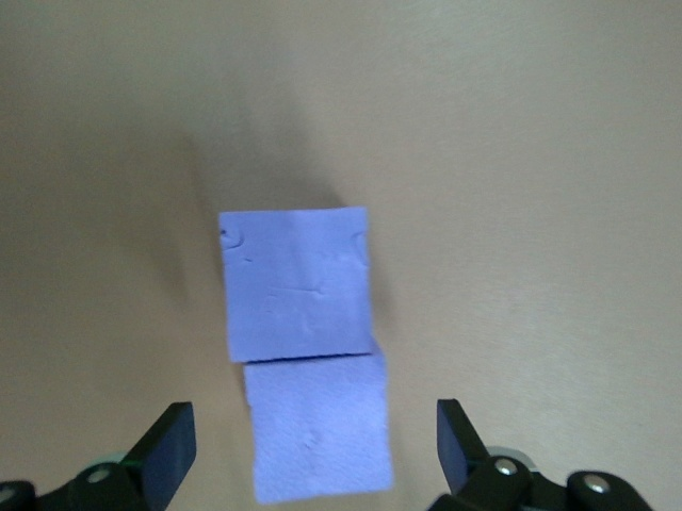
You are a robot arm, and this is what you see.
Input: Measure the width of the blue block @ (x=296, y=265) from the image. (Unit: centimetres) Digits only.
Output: 5.7
